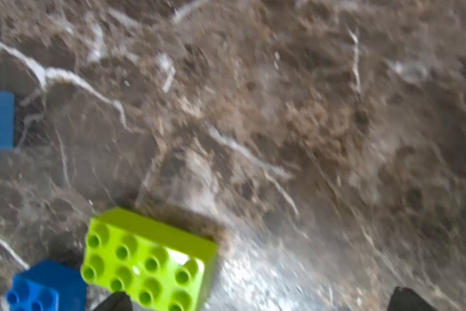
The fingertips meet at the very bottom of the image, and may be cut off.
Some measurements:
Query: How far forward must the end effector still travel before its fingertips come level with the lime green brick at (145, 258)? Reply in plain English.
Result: In the gripper's forward direction, the gap from the tips to the lime green brick at (145, 258) measures 3.1 cm.
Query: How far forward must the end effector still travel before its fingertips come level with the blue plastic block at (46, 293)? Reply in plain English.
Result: In the gripper's forward direction, the gap from the tips to the blue plastic block at (46, 293) measures 3.5 cm.
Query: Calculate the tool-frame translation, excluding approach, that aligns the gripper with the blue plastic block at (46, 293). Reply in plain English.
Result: The alignment correction needed for the blue plastic block at (46, 293) in gripper coordinates is 11.9 cm to the left and 4.3 cm down.
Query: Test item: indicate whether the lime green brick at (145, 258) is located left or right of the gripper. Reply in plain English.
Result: Relative to the end effector, the lime green brick at (145, 258) falls on the left.
